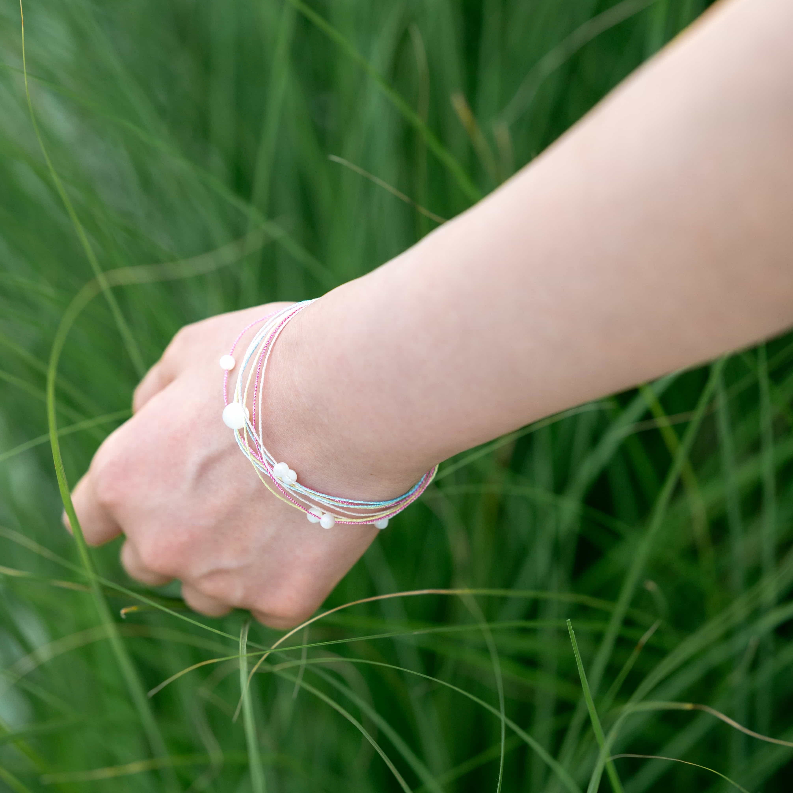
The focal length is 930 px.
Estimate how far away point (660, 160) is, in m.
0.19
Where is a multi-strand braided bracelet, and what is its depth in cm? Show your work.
Location: (282, 470)
Opposite edges: (232, 345), (377, 527)
Size in pixels = sqrt((377 - 232)**2 + (527 - 345)**2) = 233 px
Physical size ~ 6.5 cm
Distance from the camera = focal length * physical size / size in pixels = 930 * 6.5 / 233 = 25.9 cm
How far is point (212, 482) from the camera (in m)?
0.27
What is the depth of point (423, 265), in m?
0.21
